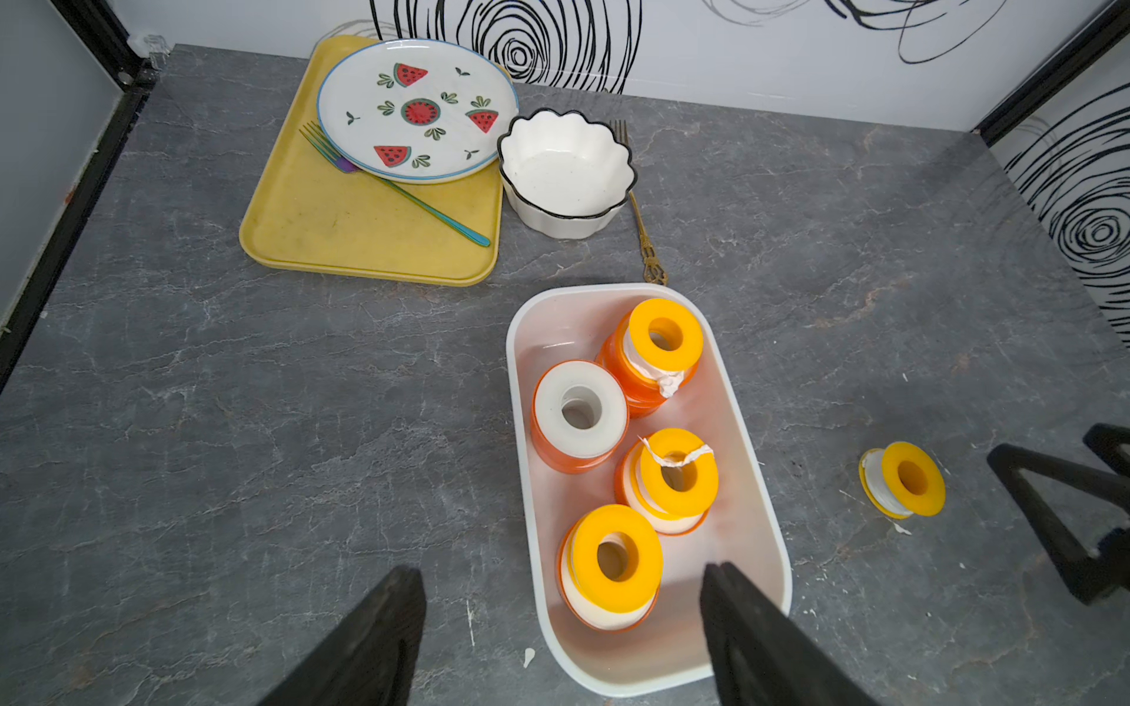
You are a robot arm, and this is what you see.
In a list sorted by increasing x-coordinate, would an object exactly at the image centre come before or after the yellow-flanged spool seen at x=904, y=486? Before
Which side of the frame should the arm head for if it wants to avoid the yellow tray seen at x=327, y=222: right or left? Right
